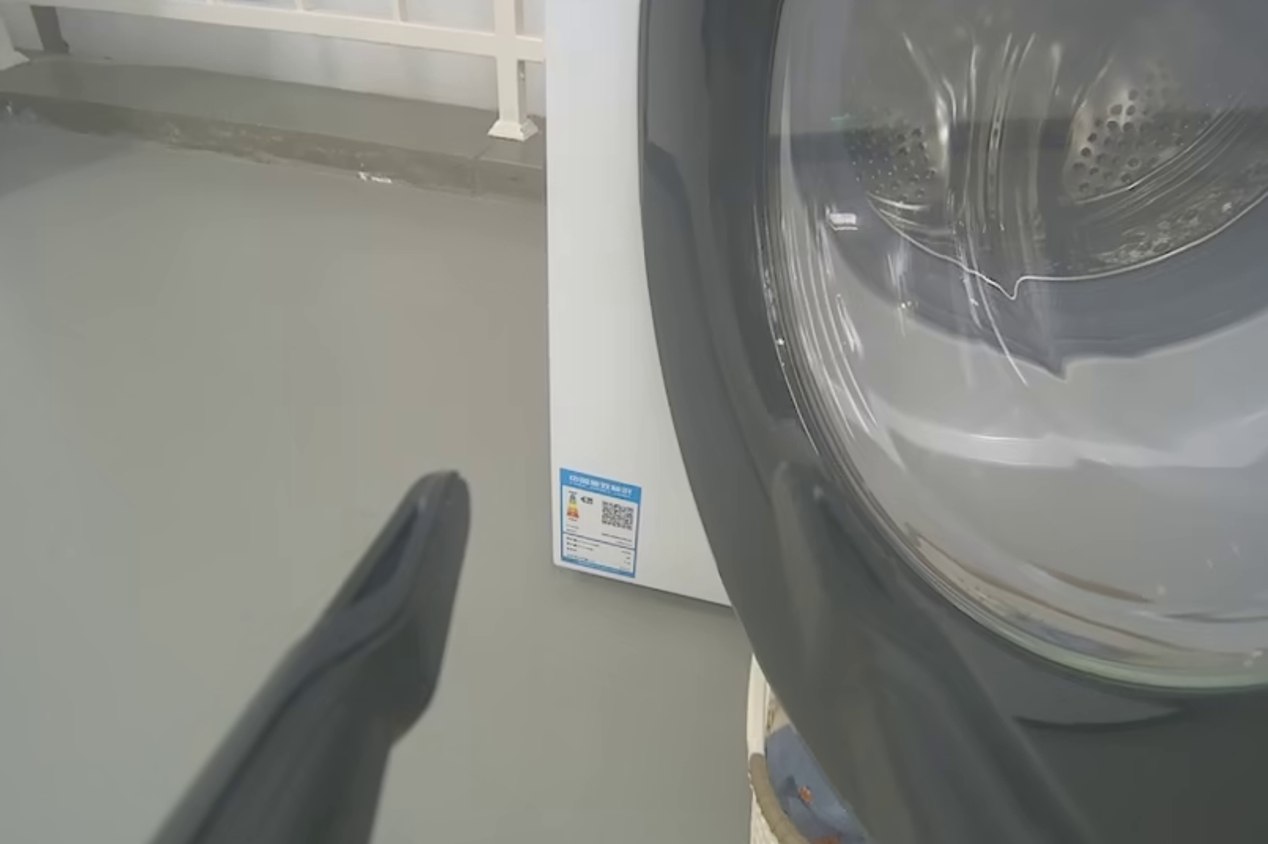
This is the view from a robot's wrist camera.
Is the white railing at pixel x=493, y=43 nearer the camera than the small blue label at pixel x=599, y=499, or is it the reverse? the small blue label
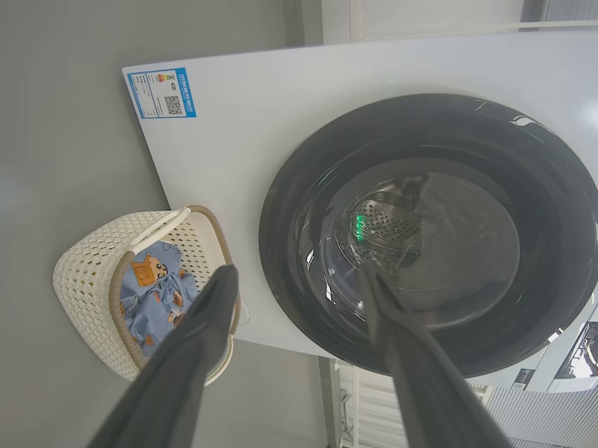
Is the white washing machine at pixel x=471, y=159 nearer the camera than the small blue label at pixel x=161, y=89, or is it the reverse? the white washing machine
